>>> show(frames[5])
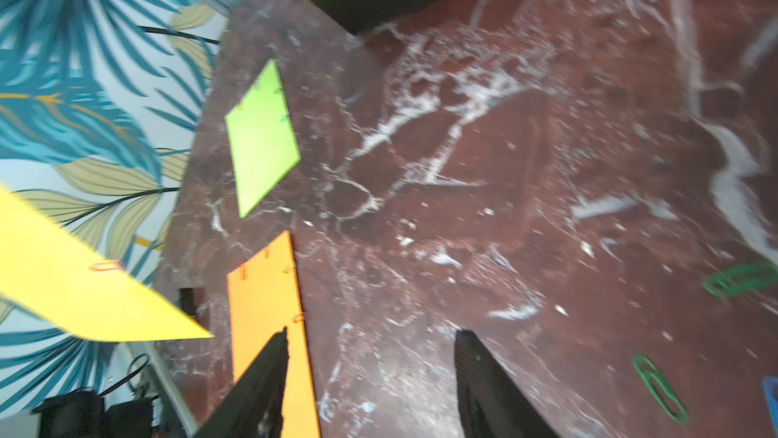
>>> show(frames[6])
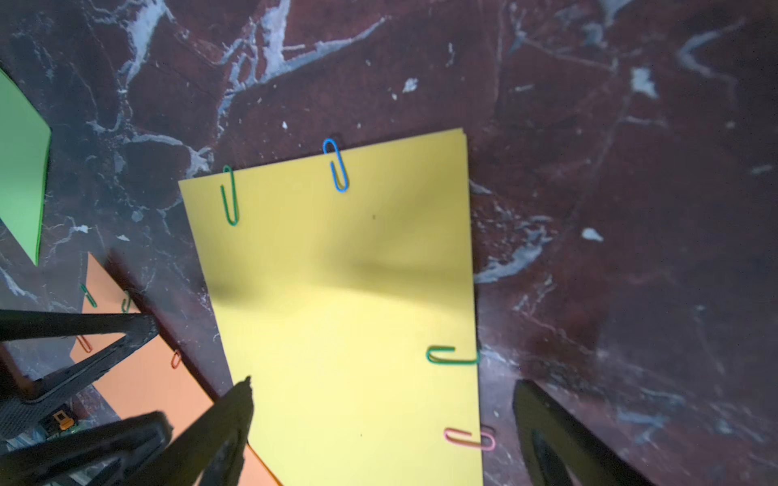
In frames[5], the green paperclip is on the right.
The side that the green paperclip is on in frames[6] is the left.
